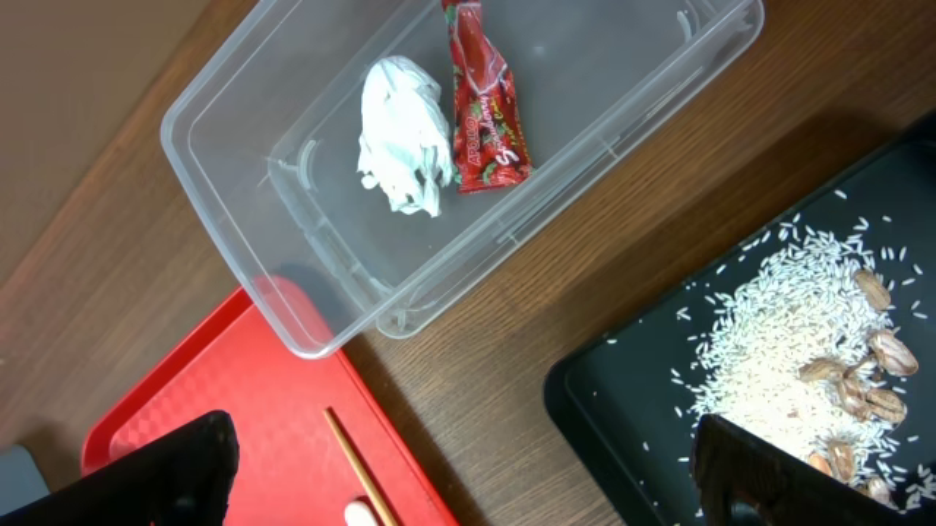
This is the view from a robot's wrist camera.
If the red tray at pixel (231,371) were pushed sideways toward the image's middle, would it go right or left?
right

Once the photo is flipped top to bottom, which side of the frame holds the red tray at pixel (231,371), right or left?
left

